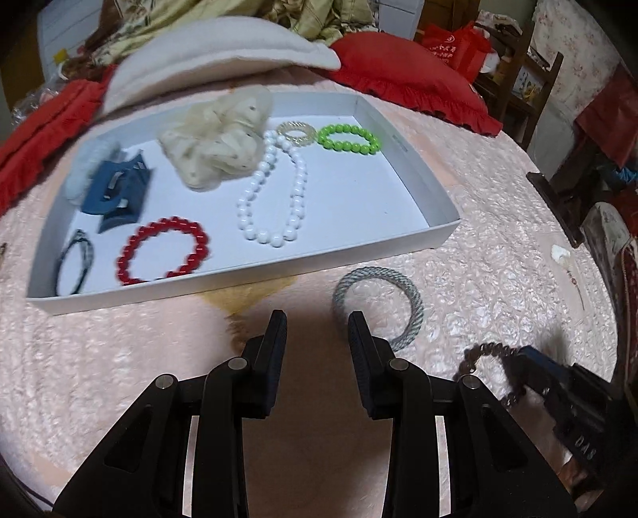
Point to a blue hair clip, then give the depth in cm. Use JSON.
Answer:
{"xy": [117, 191], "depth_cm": 14.1}

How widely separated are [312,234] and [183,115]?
182 mm

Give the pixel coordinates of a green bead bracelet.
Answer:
[350,139]

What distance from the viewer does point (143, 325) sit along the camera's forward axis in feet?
0.399

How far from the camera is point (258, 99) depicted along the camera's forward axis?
0.177m

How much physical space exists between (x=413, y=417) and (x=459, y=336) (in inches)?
4.62

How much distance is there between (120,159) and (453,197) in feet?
1.167

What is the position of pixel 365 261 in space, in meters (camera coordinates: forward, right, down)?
(0.161, 0.033, 0.000)

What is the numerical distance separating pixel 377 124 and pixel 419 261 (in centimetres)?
16.1

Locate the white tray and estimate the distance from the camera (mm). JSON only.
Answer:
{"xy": [418, 191], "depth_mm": 195}

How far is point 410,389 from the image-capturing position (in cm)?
6.3

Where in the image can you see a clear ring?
(296, 130)

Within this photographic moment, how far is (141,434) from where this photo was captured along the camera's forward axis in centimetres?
4.6

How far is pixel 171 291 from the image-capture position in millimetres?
125

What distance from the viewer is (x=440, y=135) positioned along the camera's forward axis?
28.5cm

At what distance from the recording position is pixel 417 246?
164 millimetres

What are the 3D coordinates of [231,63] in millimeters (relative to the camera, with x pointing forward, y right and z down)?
(250, -119, -279)

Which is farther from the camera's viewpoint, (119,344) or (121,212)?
(121,212)

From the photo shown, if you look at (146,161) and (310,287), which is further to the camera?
(146,161)

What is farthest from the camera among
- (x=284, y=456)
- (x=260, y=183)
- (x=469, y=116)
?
(x=469, y=116)

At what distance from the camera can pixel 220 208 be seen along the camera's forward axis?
0.170 m

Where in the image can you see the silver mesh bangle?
(378, 305)

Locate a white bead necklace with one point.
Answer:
[275, 191]
